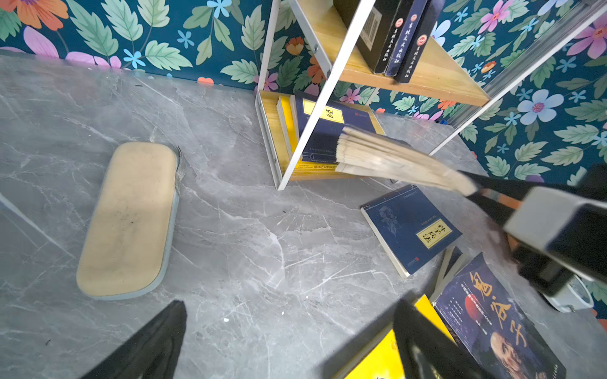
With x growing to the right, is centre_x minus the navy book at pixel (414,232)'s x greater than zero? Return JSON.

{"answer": "no"}

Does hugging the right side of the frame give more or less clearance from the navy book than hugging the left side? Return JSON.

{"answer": "less"}

